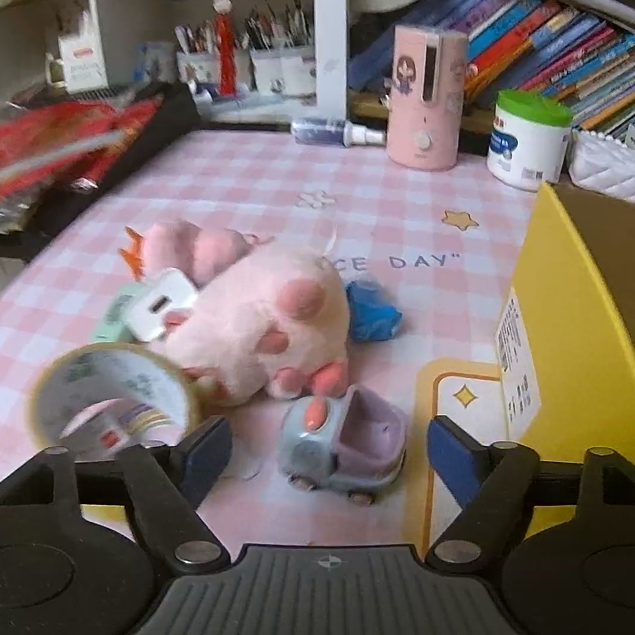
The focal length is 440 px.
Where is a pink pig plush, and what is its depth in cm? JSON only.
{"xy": [268, 319], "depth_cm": 21.8}
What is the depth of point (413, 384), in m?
0.265
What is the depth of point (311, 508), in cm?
20.8
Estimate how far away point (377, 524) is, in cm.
20.1
